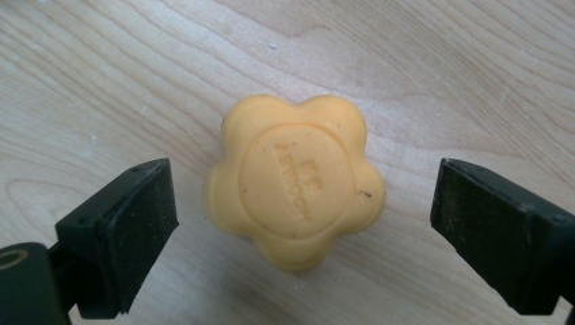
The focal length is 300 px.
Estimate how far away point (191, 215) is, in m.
0.127
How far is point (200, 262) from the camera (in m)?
0.127
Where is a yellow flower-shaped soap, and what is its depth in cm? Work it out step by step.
Position in the image: (294, 190)
Edge pixels: (206, 181), (383, 184)
Size in pixels = √((383 - 206)² + (184 - 181)²) = 177 px
Real size ≈ 6.1 cm
Depth = focal length × real size / size in pixels = 300 × 6.1 / 177 = 10.3 cm
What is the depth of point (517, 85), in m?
0.133
